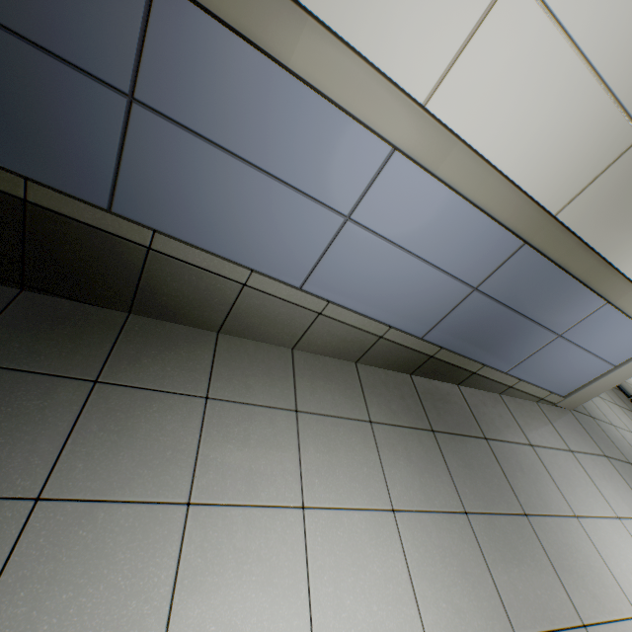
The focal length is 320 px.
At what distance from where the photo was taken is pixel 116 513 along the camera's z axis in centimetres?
117

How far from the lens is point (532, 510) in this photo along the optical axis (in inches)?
80.0

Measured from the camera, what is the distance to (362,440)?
6.12ft

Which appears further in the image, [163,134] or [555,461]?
[555,461]

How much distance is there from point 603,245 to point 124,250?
269cm

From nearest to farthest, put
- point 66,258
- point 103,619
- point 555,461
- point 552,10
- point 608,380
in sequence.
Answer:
point 103,619
point 552,10
point 66,258
point 555,461
point 608,380

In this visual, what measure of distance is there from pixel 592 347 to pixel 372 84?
8.90 feet

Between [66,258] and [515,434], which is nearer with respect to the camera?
[66,258]

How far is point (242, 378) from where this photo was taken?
183cm

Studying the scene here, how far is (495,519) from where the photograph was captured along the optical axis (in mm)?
1854

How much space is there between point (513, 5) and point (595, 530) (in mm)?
2994

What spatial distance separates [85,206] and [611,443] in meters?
4.73

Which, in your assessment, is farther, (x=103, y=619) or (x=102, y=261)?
(x=102, y=261)

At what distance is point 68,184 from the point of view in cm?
136

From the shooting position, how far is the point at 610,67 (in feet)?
4.21

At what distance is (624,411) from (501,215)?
4731 millimetres

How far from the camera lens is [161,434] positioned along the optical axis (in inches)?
56.1

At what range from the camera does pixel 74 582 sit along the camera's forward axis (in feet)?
3.29

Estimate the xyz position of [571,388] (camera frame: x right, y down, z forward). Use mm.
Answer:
(2414, 686, 2988)

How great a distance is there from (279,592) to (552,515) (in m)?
1.91

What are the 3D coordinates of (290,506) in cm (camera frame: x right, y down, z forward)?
(-11, 86, 144)

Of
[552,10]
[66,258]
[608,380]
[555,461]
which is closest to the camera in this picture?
[552,10]

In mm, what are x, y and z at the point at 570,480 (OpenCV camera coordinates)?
(1938, 1253, 2408)
